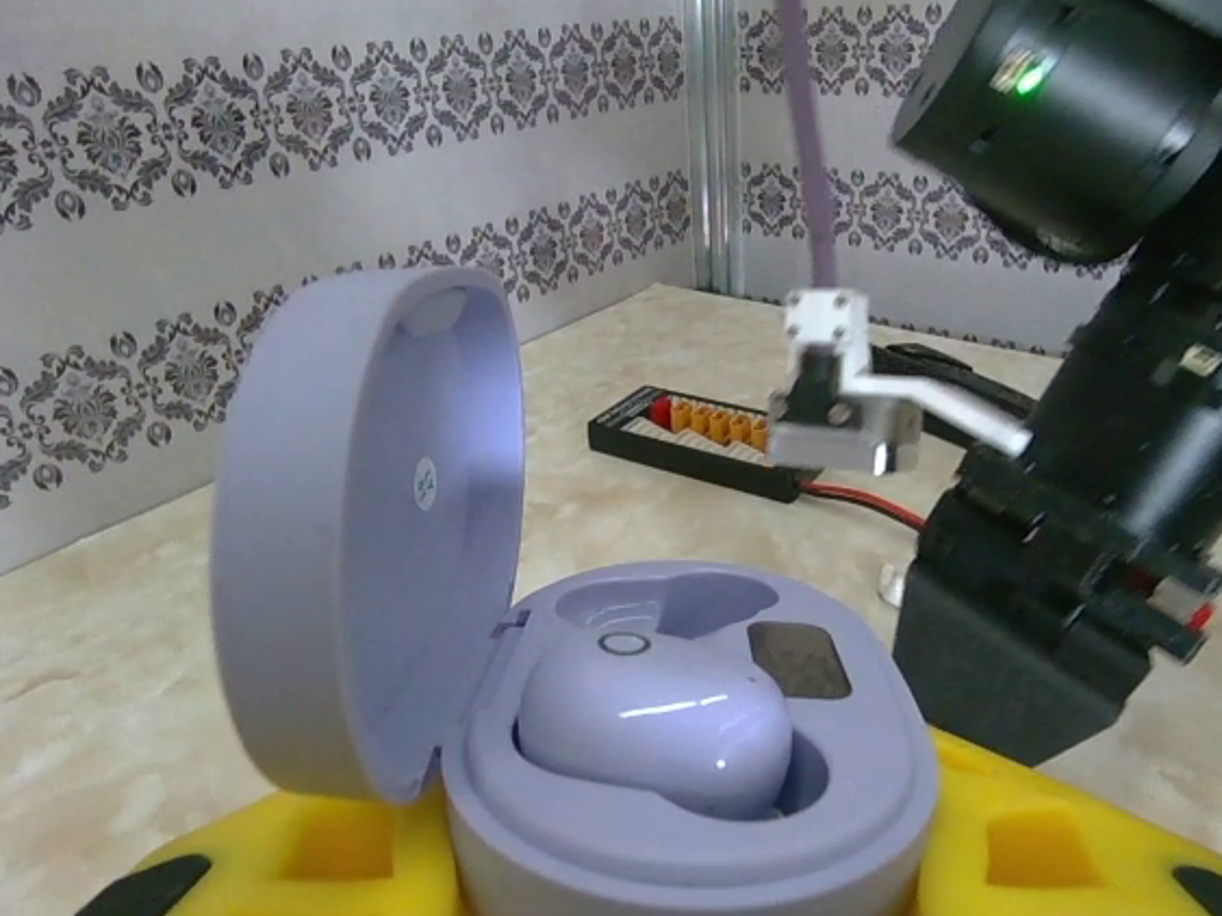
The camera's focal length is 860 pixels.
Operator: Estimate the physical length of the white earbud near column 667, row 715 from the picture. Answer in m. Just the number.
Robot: 0.021
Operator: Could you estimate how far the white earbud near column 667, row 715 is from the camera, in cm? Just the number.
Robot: 6.3
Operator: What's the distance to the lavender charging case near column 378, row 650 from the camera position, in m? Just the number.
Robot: 0.067
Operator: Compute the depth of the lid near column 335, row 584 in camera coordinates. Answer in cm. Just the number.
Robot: 4.8
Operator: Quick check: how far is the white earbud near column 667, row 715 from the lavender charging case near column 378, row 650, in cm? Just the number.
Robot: 2.3
